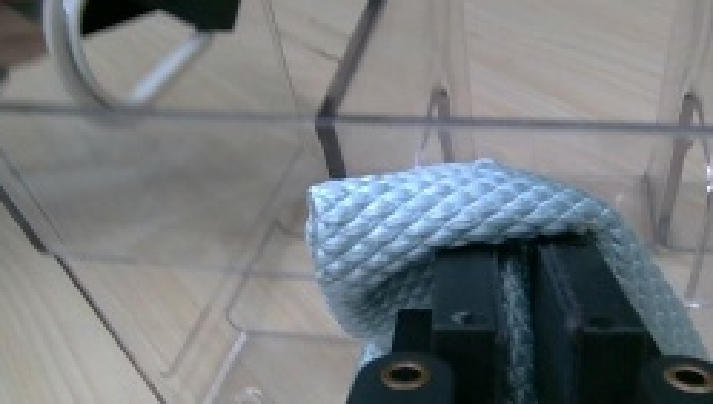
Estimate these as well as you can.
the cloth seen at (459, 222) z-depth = 9.2 cm
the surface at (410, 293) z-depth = 9.9 cm
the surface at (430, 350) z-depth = 8.0 cm
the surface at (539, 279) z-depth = 8.7 cm
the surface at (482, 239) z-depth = 9.3 cm
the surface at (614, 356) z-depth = 6.8 cm
